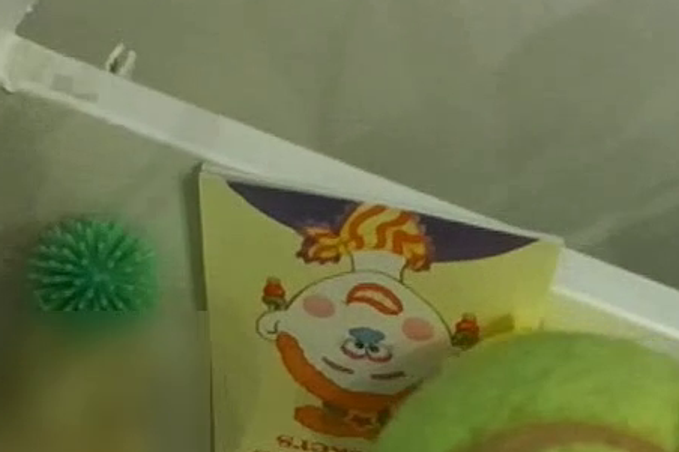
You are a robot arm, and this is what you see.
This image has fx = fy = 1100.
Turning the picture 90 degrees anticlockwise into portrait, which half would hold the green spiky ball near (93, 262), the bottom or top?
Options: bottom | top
bottom

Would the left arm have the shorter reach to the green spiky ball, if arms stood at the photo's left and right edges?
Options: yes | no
yes

